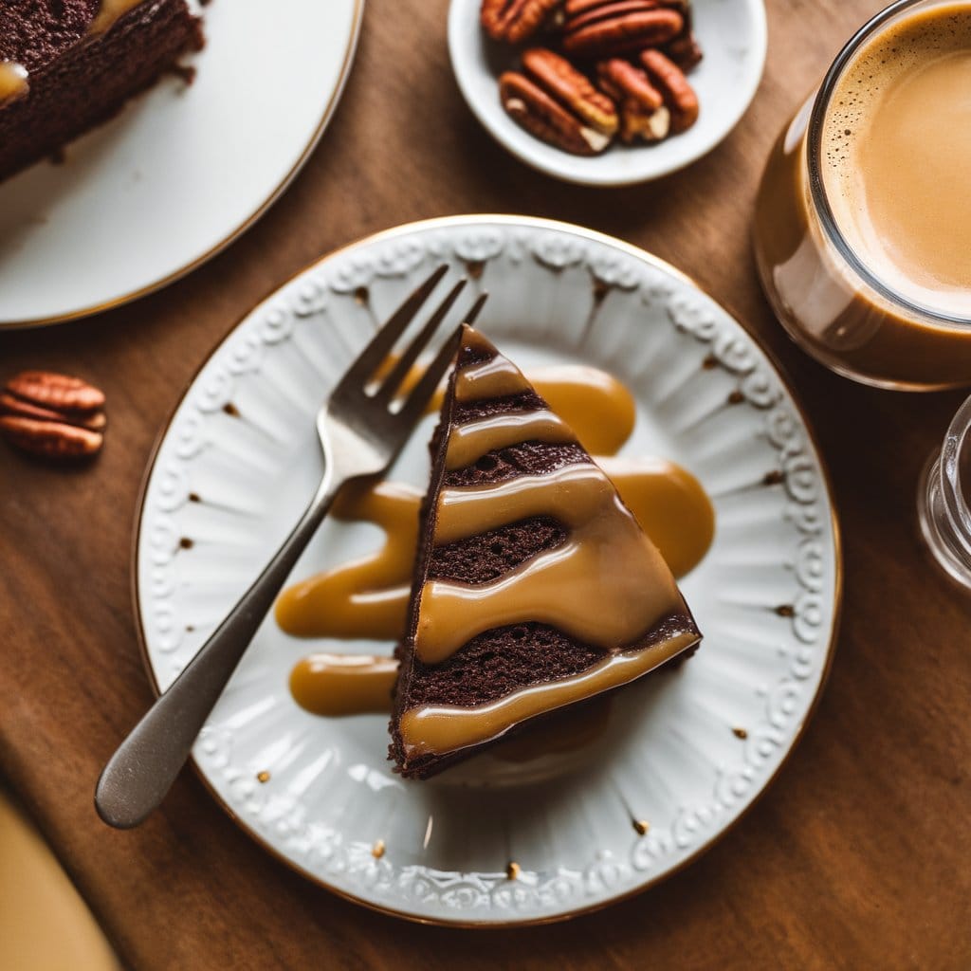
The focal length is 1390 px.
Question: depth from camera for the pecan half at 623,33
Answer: 37.8cm

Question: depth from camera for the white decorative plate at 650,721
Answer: 38.0cm

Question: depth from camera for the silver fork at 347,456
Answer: 38.2cm

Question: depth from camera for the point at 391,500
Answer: 38.8cm

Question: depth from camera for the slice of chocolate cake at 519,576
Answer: 35.0cm

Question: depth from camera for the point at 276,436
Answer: 38.5cm

